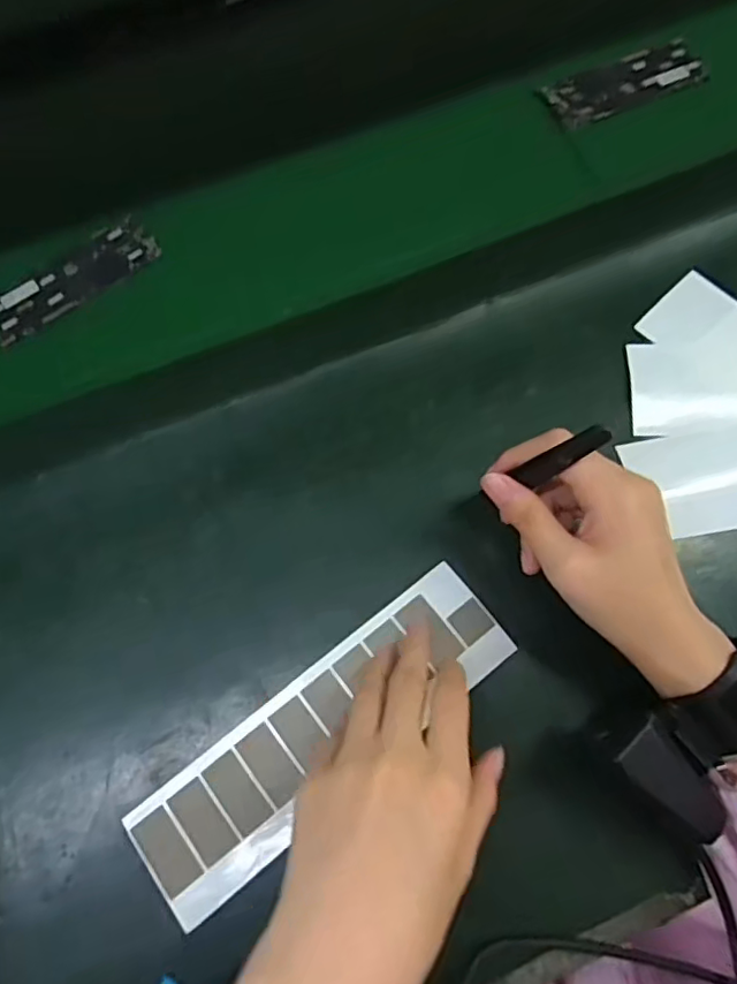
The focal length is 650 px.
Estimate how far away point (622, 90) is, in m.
0.48
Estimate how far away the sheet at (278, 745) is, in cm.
35.0
